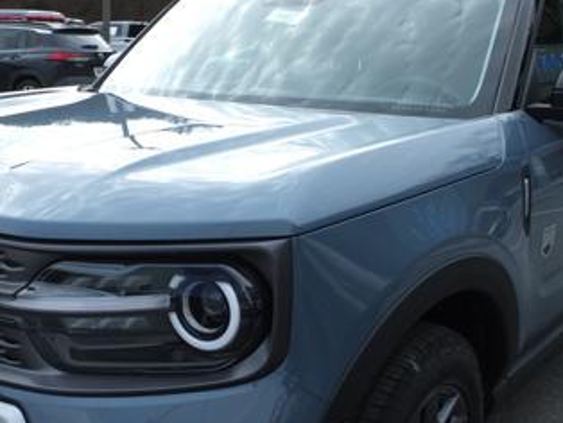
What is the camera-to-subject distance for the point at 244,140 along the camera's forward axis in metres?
2.34

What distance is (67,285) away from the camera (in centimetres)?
182

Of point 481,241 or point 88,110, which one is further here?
point 88,110

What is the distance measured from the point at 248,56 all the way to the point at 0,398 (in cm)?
182

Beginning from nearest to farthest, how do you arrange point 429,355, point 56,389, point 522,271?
1. point 56,389
2. point 429,355
3. point 522,271

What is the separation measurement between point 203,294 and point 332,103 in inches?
49.8

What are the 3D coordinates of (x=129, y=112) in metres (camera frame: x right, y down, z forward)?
(-0.48, -0.32, 2.91)

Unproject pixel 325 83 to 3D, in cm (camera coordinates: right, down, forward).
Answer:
(14, -41, 303)

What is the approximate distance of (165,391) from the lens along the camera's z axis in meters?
1.75

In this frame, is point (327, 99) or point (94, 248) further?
point (327, 99)

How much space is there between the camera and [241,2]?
3.64m

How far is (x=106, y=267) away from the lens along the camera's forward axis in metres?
1.81

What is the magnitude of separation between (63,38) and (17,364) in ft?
51.3

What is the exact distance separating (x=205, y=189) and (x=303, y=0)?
166 cm

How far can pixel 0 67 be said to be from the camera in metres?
16.4

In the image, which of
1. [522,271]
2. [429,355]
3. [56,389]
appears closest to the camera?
[56,389]

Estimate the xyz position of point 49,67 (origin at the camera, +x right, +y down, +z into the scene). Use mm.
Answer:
(-4134, -2557, 16246)

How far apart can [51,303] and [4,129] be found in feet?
2.96

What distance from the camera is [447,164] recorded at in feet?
7.80

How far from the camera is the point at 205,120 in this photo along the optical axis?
2.69 metres

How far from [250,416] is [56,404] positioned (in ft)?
1.27

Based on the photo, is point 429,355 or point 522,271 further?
point 522,271

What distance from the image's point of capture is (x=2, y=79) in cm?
1643
